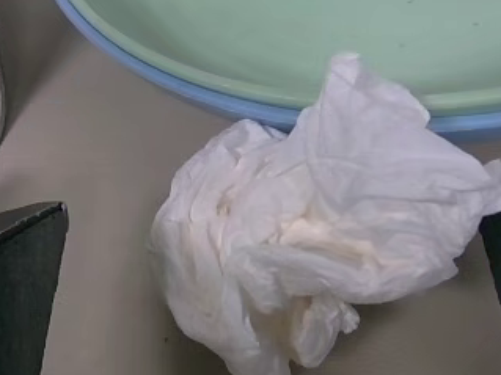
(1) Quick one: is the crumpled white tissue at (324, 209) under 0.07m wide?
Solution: yep
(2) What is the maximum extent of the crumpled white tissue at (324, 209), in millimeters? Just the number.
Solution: 51
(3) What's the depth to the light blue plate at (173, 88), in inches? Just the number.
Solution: 4.5
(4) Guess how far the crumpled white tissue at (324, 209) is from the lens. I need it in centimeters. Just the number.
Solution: 9.1
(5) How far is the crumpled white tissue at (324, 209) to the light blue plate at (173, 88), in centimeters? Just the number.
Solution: 3.9
